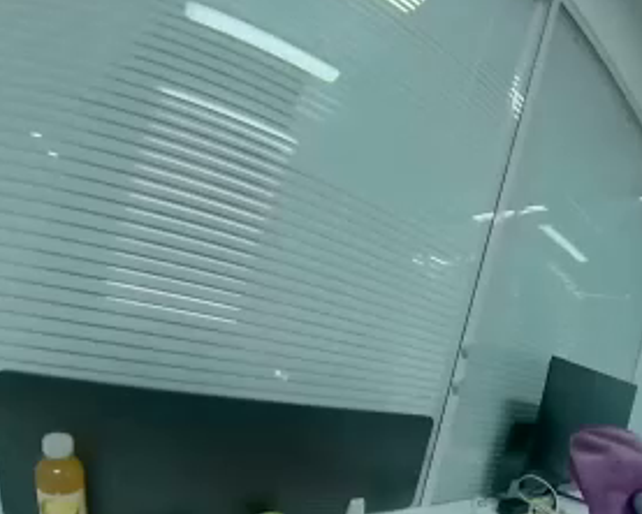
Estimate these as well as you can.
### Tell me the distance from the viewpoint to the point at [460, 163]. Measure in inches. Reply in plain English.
The camera is separated from the point at [460, 163] by 30.9 in.

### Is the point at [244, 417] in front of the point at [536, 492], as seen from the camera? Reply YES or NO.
YES

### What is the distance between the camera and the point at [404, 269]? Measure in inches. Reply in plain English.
The z-distance from the camera to the point at [404, 269] is 28.2 in.

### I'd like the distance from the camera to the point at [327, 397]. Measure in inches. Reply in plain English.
Relative to the camera, the point at [327, 397] sits at a depth of 25.0 in.

